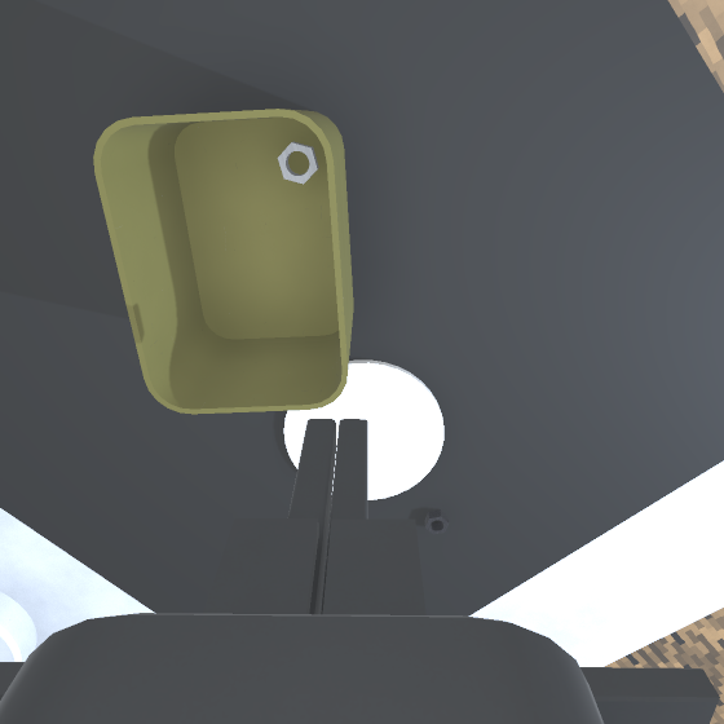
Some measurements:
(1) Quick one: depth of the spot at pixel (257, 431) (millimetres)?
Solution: 320
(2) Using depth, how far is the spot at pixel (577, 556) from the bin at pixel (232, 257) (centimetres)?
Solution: 28.5
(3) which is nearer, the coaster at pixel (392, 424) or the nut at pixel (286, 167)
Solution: nut
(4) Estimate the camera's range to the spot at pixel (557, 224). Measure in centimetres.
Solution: 26.9
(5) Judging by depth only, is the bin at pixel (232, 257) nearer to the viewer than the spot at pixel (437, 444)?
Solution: yes
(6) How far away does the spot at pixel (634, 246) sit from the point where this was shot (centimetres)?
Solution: 27.3
